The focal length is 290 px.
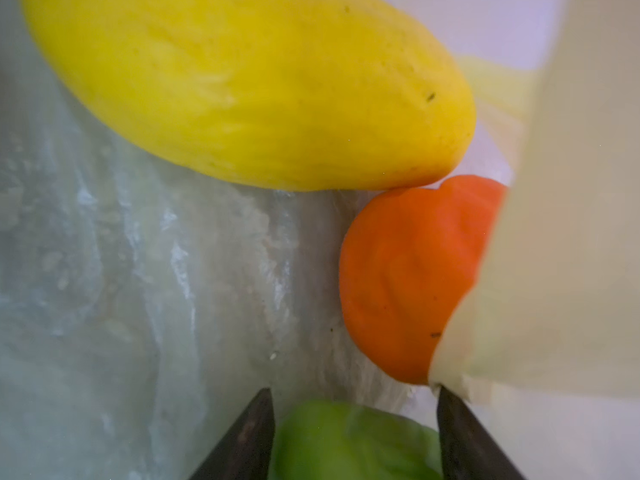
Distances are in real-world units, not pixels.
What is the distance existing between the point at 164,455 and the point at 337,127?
11.1cm

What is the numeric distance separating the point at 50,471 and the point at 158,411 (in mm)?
26

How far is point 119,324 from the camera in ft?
0.311

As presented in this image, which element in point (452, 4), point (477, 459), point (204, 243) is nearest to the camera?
point (477, 459)

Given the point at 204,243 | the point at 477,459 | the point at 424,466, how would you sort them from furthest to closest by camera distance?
the point at 204,243, the point at 424,466, the point at 477,459

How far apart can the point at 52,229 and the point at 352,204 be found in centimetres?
9.7

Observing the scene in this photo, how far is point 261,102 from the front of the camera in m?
0.068

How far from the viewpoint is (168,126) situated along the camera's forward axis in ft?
0.238

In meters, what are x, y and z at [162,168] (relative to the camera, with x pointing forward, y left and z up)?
(0.098, 0.049, 0.021)

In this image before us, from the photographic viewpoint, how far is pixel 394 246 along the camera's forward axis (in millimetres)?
97

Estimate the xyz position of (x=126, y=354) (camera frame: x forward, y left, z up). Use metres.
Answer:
(0.096, 0.058, -0.033)

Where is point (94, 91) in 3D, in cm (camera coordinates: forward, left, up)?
(7.1, 5.0, 3.1)

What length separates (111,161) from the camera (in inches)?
3.63

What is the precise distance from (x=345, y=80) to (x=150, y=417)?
0.365 ft

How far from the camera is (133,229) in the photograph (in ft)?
0.312

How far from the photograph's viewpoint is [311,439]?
0.089 metres

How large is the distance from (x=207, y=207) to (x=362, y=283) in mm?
59

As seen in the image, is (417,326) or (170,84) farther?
(417,326)

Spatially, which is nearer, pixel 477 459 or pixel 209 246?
pixel 477 459

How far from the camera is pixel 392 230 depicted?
0.324 feet

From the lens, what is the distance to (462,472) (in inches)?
2.76
